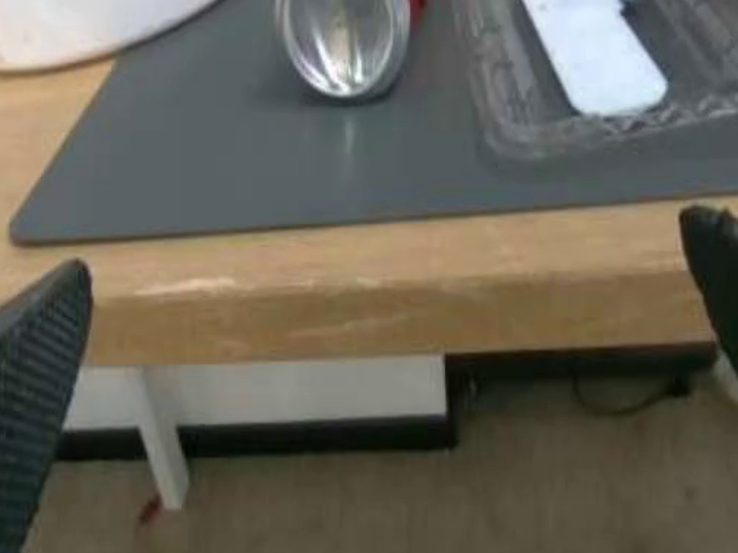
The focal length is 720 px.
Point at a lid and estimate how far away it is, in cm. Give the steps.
Pixel: (338, 0)
Opposite edges: (276, 10), (409, 10)
Span in the image = 409 - 276 = 133 px
Real span ≈ 5.4 cm
Distance = focal length · real span / span in the image = 720 · 5.4 / 133 = 29.2 cm
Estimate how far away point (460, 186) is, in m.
0.248
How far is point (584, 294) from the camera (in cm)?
21.1
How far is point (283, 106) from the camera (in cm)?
31.0
